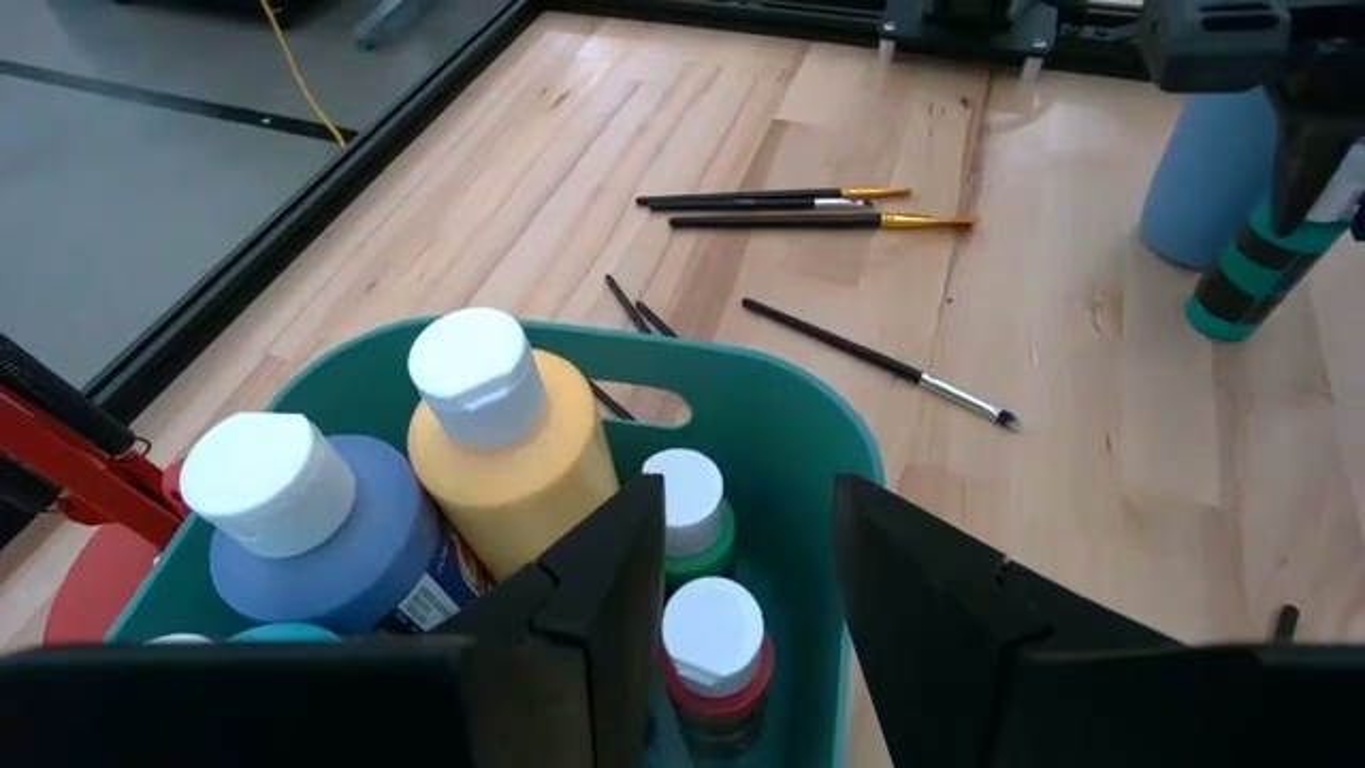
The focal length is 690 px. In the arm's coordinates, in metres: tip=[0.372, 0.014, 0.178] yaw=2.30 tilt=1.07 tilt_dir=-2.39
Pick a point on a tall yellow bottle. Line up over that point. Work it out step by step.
Tall yellow bottle: pixel (508, 455)
Where the gripper would land: (742, 701)
Offset right in the picture ~ -0.055 m
Offset up in the picture ~ 0.041 m
Picture right, in the arm's axes = (cos(yaw), sin(yaw)) = (cos(2.30), sin(2.30)) = (-0.666, 0.746)
Picture up, in the arm's axes = (-sin(yaw), cos(yaw)) = (-0.746, -0.666)
Move = offset right * picture right + offset up * picture up = -0.055 * (-0.666, 0.746) + 0.041 * (-0.746, -0.666) = (0.006, -0.068) m
New position = tip + move = (0.372, 0.014) + (0.006, -0.068) = (0.378, -0.054) m
Distance to move = sqrt(0.006**2 + (-0.068)**2) = 0.068 m
Already lined up (within 0.02 m)? 0.068 >= 0.02, so no
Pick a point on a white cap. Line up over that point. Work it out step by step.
White cap: pixel (267, 481)
Where the gripper would land: (742, 701)
Offset right in the picture ~ -0.097 m
Offset up in the picture ~ 0.021 m
Picture right, in the arm's axes = (cos(yaw), sin(yaw)) = (cos(2.30), sin(2.30)) = (-0.666, 0.746)
Picture up, in the arm's axes = (-sin(yaw), cos(yaw)) = (-0.746, -0.666)
Move = offset right * picture right + offset up * picture up = -0.097 * (-0.666, 0.746) + 0.021 * (-0.746, -0.666) = (0.049, -0.086) m
New position = tip + move = (0.372, 0.014) + (0.049, -0.086) = (0.421, -0.072) m
Distance to move = sqrt(0.049**2 + (-0.086)**2) = 0.099 m
Already lined up (within 0.02 m)? 0.099 >= 0.02, so no
